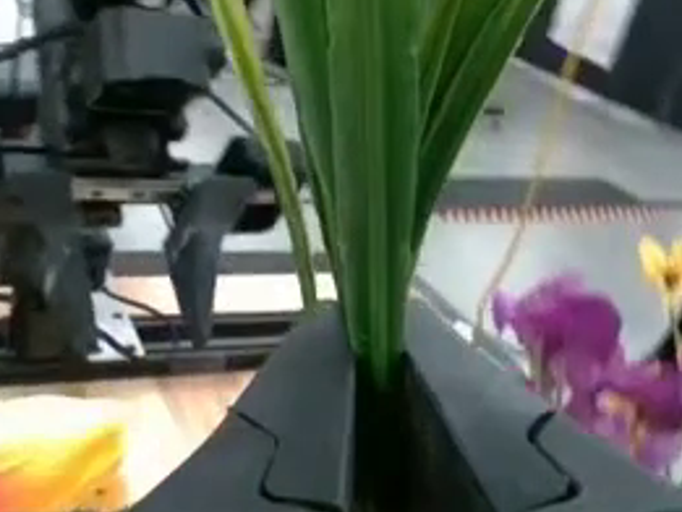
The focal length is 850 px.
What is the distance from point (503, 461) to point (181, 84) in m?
0.313

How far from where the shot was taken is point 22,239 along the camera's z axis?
37.6cm

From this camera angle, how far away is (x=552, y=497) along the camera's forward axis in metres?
0.064

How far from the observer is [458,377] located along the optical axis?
84 millimetres

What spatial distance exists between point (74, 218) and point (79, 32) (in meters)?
0.084

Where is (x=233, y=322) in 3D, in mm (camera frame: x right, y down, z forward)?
(-109, 65, 846)

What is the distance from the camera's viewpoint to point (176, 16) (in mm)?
358

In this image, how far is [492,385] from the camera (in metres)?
0.082

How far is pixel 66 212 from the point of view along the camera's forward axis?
36.7 centimetres

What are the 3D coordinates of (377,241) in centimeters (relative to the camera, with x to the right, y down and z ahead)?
(0.4, -0.2, 9.1)

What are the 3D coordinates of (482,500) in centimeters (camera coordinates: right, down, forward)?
(1.1, 1.9, 6.7)

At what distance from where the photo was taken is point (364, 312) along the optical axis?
9.3 centimetres

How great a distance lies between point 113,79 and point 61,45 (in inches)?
2.07

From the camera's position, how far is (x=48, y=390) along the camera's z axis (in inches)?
27.82

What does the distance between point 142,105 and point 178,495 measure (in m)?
0.331

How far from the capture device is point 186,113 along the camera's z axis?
0.387 m
